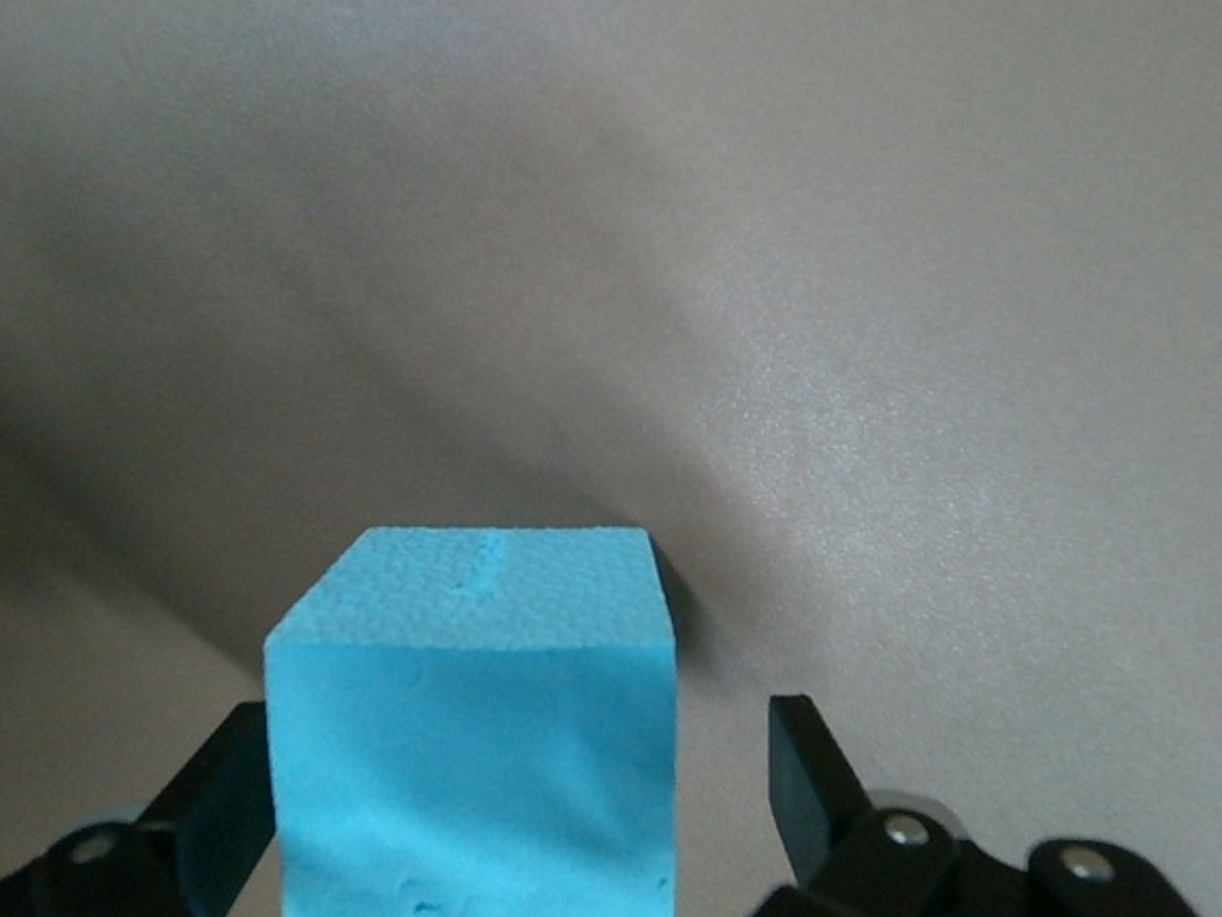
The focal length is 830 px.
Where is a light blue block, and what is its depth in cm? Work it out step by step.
Pixel: (472, 683)
Edge pixels: (269, 722), (674, 722)
Size in the image = 674 - 269 = 405 px
Actual size: about 5.8 cm
Depth = focal length * actual size / size in the image = 830 * 5.8 / 405 = 11.9 cm
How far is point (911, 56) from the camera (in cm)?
15.8
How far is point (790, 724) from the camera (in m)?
0.137
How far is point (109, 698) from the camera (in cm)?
17.9
